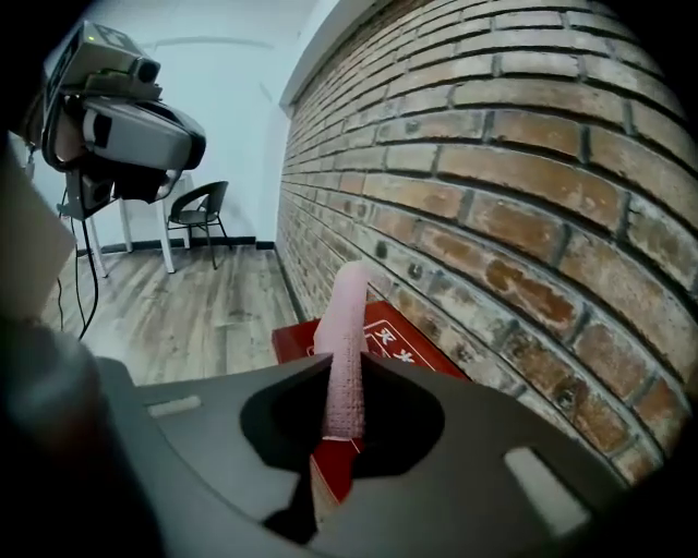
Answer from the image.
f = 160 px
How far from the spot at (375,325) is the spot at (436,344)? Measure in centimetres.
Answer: 10.4
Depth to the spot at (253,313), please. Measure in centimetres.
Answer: 87.4
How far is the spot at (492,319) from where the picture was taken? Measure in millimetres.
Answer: 159
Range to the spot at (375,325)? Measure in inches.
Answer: 9.1
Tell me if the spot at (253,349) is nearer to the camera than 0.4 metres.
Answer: No
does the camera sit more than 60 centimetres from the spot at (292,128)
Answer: Yes
